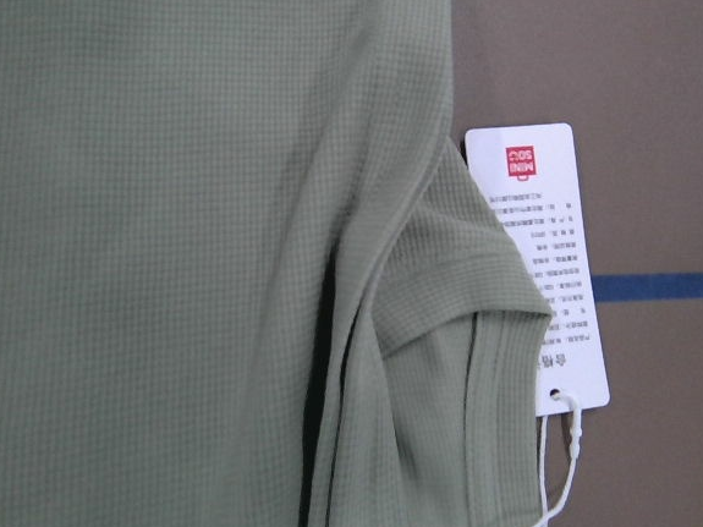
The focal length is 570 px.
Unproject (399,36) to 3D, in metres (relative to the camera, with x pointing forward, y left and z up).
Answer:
(0.193, -0.016, 0.077)

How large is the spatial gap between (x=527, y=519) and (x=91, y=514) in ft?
0.434

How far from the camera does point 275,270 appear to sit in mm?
173

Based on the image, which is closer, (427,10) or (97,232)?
(97,232)

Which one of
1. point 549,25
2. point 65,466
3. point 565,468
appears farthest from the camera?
point 549,25

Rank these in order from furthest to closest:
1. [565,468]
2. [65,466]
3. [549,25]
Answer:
[549,25]
[565,468]
[65,466]

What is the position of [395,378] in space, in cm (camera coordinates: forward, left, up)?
(18.1, -1.4, -3.7)

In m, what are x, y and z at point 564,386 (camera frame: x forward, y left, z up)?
(0.194, -0.073, -0.043)

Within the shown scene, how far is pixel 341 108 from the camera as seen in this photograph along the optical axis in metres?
0.189

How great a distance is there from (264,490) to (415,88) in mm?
135

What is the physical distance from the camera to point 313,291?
17.3 cm

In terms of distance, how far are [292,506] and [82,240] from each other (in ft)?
0.321

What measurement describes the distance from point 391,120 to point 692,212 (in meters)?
0.127

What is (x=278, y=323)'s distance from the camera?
167mm

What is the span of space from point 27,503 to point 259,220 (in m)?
0.100

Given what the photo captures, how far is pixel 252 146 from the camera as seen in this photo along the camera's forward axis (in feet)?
0.592

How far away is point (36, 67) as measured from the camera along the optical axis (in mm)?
167

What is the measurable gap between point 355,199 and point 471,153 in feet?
0.156

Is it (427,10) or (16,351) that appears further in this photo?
(427,10)

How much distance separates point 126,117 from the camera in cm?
17.1

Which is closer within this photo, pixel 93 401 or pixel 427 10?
pixel 93 401

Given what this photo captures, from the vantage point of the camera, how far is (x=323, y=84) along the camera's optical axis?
0.191 m

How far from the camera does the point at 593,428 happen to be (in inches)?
7.72
